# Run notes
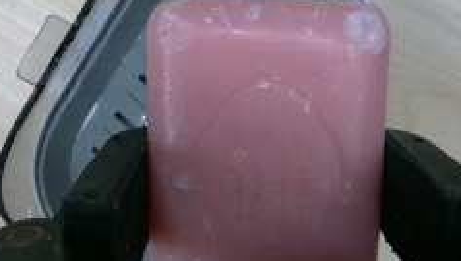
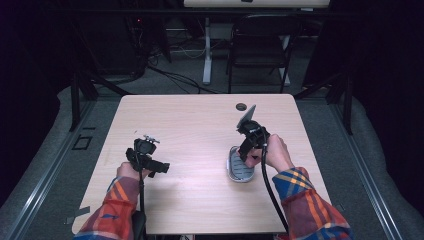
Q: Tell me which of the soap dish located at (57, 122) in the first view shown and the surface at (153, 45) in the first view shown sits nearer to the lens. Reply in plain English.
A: Pretty sure it's the surface at (153, 45) in the first view shown.
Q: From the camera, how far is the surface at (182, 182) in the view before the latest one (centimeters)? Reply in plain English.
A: It's roughly 8.9 centimeters from the lens.
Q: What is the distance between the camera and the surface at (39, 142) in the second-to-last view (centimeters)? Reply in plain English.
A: 14.5 centimeters, roughly.
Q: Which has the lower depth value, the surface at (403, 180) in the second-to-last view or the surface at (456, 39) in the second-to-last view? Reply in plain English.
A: I'd say the surface at (403, 180) in the second-to-last view.
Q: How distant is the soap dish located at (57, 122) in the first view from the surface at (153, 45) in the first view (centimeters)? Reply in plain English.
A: 7.4 centimeters or so.
